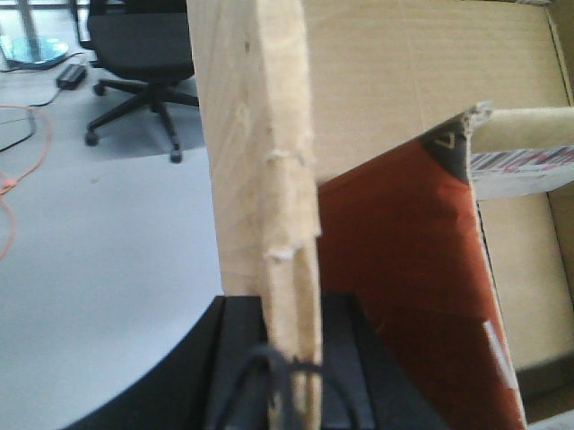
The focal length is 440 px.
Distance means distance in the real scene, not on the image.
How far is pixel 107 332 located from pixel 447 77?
1061 millimetres

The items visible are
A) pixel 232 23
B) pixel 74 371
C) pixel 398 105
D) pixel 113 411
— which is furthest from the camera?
pixel 74 371

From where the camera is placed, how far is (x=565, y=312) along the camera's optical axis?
1.041 feet

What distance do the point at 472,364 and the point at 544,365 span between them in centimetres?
19.6

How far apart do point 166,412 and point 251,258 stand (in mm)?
47

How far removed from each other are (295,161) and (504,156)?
0.15 metres

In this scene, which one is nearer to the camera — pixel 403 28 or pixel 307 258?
pixel 307 258

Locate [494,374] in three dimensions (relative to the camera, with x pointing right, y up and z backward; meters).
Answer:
(0.077, -0.064, -0.158)

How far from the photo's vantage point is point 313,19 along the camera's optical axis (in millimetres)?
302

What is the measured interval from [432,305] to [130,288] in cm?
116.8

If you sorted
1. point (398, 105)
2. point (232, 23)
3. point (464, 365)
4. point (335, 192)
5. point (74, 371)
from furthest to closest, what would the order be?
1. point (74, 371)
2. point (398, 105)
3. point (335, 192)
4. point (464, 365)
5. point (232, 23)

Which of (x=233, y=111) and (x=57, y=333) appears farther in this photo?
(x=57, y=333)

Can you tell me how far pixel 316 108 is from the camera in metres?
0.29

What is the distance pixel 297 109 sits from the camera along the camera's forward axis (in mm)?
85

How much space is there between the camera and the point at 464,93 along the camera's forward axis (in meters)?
0.32

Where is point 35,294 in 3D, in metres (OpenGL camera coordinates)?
(-0.680, -0.279, -1.258)

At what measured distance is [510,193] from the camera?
0.29 metres

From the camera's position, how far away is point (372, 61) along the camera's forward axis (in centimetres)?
31.0

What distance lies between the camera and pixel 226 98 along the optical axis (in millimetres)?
130

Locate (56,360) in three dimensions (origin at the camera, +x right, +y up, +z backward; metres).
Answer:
(-0.541, -0.406, -1.094)

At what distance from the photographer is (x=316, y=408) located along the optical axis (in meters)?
0.07

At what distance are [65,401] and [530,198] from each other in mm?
1145

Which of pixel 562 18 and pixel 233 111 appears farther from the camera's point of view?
pixel 562 18
